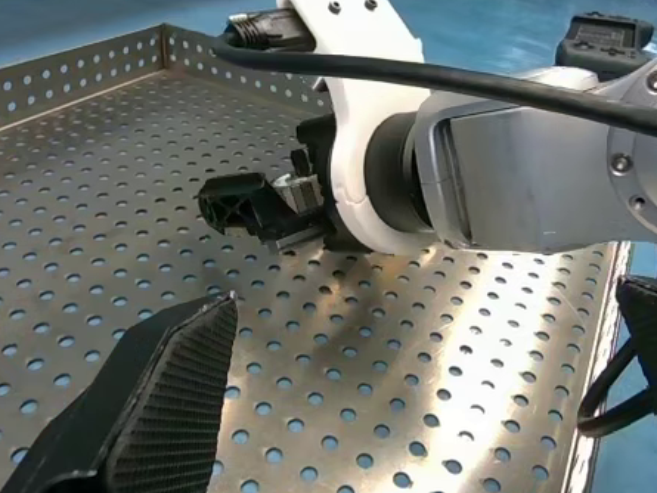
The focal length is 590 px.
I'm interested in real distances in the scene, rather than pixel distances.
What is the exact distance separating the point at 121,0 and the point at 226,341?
2.185ft

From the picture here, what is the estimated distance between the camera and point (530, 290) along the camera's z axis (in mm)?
299

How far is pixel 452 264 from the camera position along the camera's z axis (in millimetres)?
312

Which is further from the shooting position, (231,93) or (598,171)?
(231,93)

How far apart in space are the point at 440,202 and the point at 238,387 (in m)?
0.111

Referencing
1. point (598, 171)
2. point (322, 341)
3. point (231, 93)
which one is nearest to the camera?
point (598, 171)

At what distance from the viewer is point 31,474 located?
6.4cm

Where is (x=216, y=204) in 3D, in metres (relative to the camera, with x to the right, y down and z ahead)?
(-0.048, -0.018, 0.255)

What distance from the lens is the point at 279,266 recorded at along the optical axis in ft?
0.981

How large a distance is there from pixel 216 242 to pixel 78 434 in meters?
0.248

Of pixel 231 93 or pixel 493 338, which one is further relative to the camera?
pixel 231 93

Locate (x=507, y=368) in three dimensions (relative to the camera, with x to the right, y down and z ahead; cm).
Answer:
(7.9, 5.4, 25.5)

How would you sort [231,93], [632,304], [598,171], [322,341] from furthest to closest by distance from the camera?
[231,93], [322,341], [598,171], [632,304]

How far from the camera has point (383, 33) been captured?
0.736ft

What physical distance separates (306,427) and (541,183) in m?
0.126

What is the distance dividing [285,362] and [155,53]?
0.346 m

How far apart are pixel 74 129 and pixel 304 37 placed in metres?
0.252

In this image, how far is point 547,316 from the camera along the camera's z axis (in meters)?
0.286

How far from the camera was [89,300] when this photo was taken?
27.1 cm

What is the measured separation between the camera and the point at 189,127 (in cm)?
41.7

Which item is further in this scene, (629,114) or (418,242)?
(418,242)

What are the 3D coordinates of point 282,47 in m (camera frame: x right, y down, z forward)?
(-0.016, -0.072, 0.210)

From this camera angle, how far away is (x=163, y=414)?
2.98 inches
